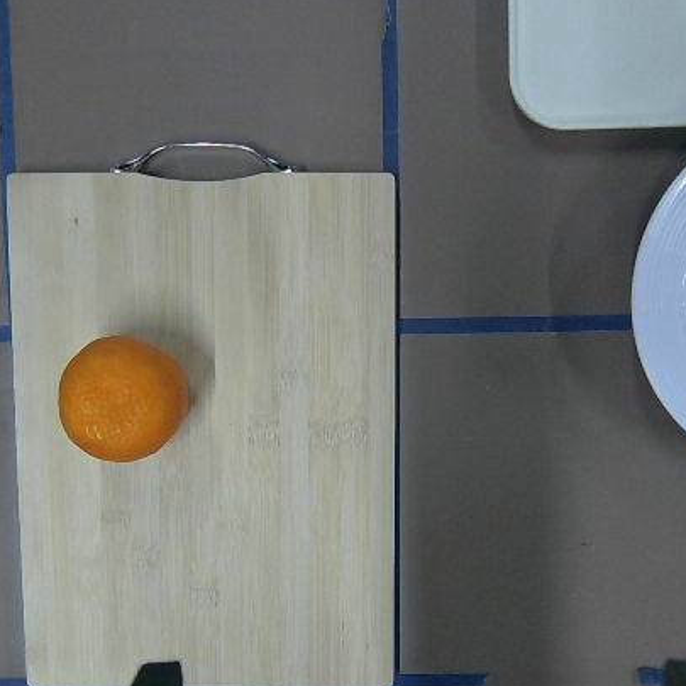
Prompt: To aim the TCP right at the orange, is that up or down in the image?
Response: up

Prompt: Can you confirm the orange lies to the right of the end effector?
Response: nope

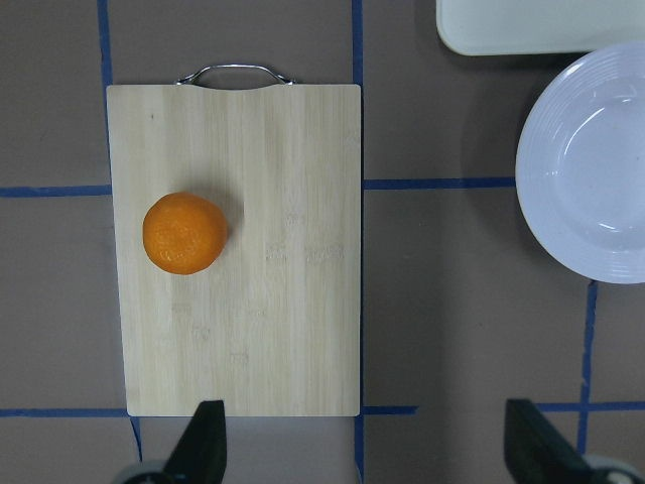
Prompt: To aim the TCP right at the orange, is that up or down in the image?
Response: up

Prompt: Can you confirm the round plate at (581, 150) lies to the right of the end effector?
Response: yep

